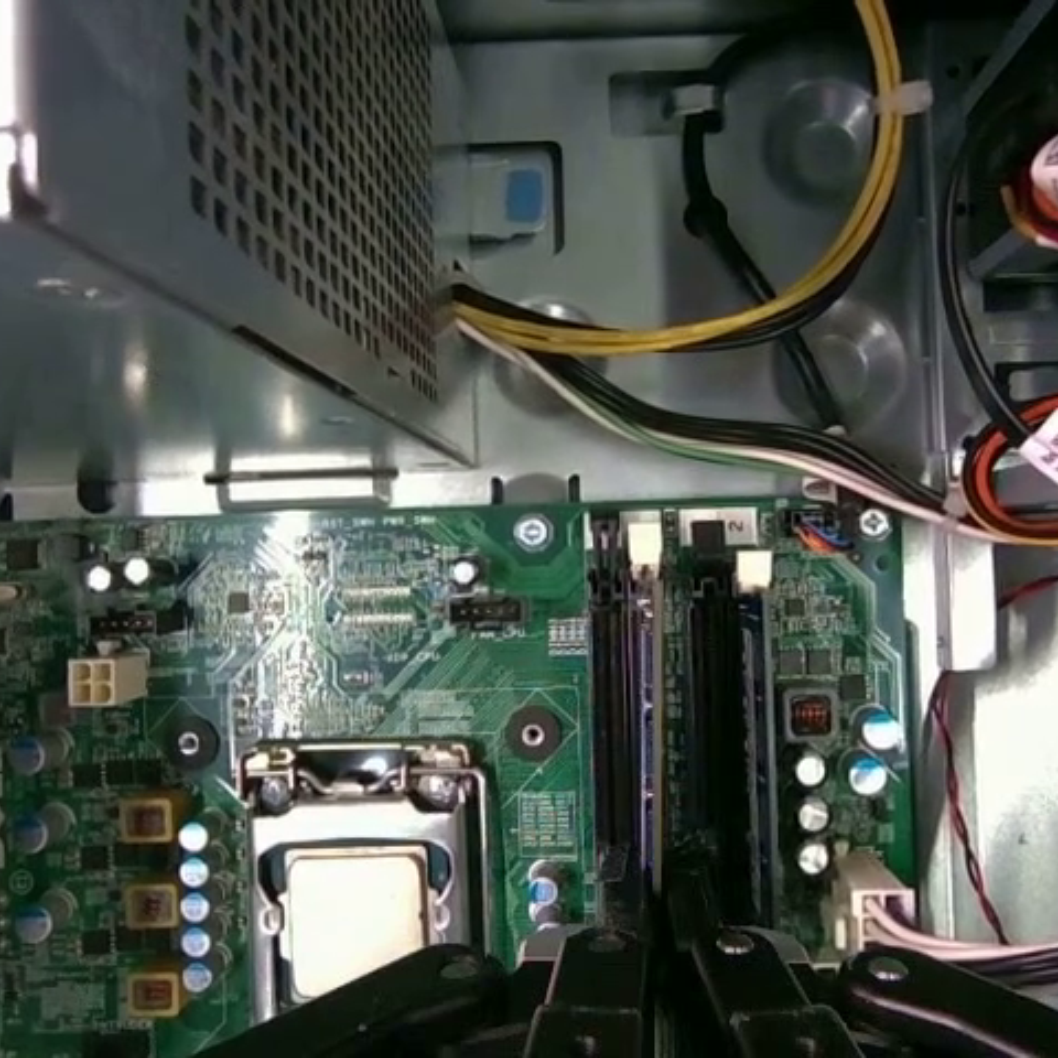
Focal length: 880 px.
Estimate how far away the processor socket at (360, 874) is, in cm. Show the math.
Actual size ≈ 4.9 cm
Opposite edges: (255, 882), (486, 865)
Apparent size = √((486 − 255)² + (882 − 865)²) = 232 px
Distance = focal length × actual size / apparent size = 880 × 4.9 / 232 = 18.6 cm
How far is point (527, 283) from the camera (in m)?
0.200
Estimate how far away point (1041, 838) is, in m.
0.199
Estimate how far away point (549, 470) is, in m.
0.198
